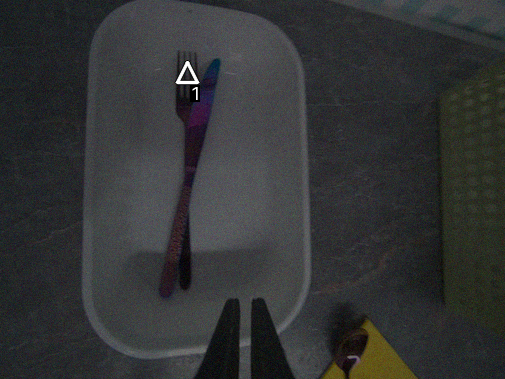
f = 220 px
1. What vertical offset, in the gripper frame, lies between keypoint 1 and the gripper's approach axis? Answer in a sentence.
Offset is 3.4 in up.
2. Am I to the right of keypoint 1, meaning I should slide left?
Yes
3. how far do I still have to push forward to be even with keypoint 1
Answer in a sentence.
I'd say 7.3 in.
